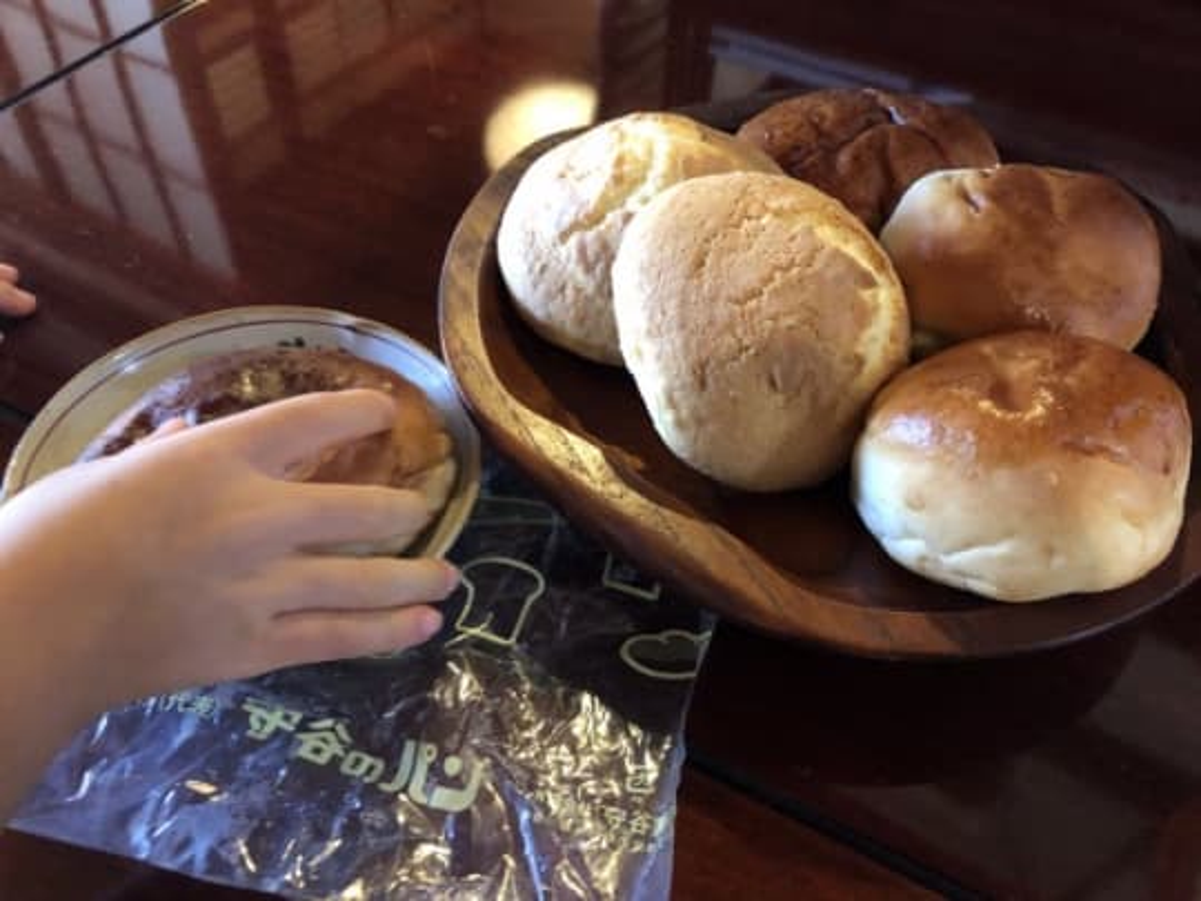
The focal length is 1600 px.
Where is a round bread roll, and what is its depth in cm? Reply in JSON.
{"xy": [290, 379], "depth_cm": 47.0}
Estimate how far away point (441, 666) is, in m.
0.448
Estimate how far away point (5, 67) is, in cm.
67.9
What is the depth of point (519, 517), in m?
0.486
